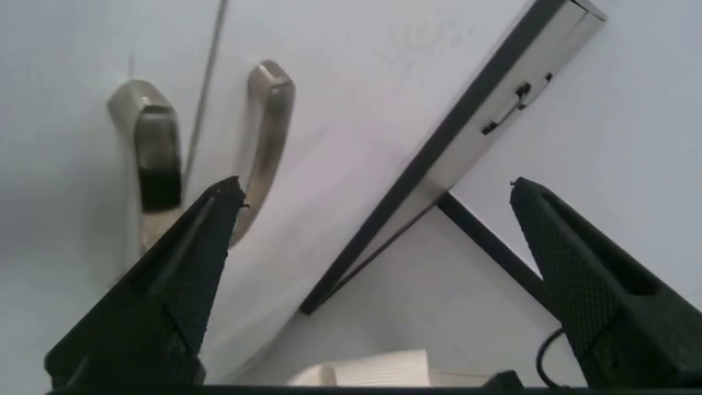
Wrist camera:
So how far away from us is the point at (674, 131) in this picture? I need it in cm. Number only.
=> 75.0
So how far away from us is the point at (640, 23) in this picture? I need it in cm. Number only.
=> 70.7
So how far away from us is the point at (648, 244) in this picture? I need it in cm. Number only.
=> 85.4
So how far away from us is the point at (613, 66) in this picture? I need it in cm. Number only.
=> 75.6
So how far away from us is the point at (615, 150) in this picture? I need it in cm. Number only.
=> 81.8
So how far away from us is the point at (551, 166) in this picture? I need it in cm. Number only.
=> 90.8
